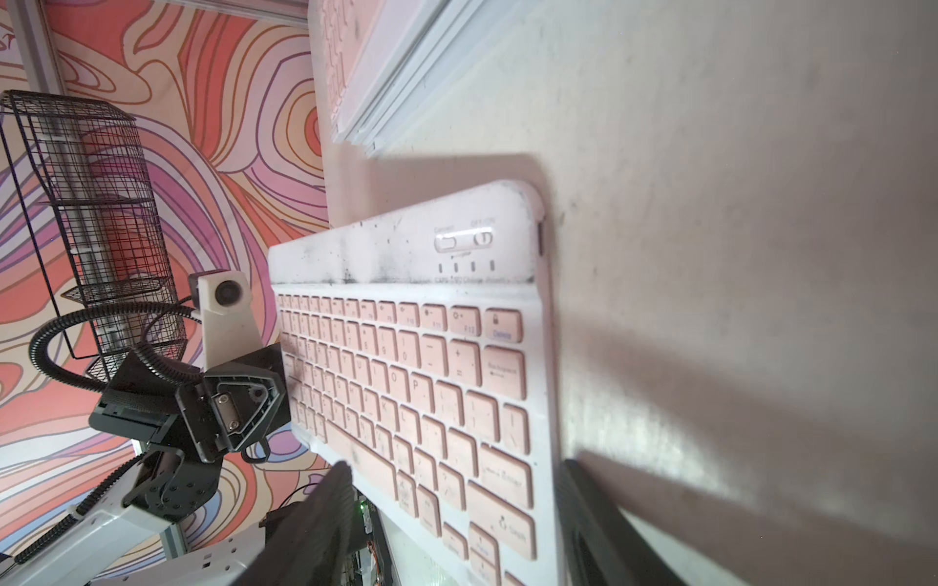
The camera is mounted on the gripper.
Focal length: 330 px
Q1. Sideways and up-down adjustment to point the claw at the white keyboard at (415,308)? Don't use digits.
A1. left: two centimetres and up: two centimetres

Q2. How far ahead of the fingertips, along the gripper's axis, is the white keyboard at (415,308)? Don't use digits.
A2. six centimetres

